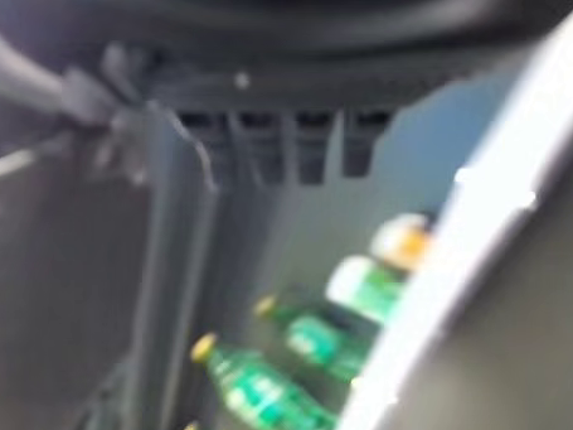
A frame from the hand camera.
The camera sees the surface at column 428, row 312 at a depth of 29 centimetres.
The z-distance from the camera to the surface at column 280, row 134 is 10 centimetres.
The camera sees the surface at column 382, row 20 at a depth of 5 centimetres.
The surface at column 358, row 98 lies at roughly 7 centimetres from the camera.
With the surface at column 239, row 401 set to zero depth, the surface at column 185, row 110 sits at -35 centimetres.
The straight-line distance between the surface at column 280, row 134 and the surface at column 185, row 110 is 4 centimetres.
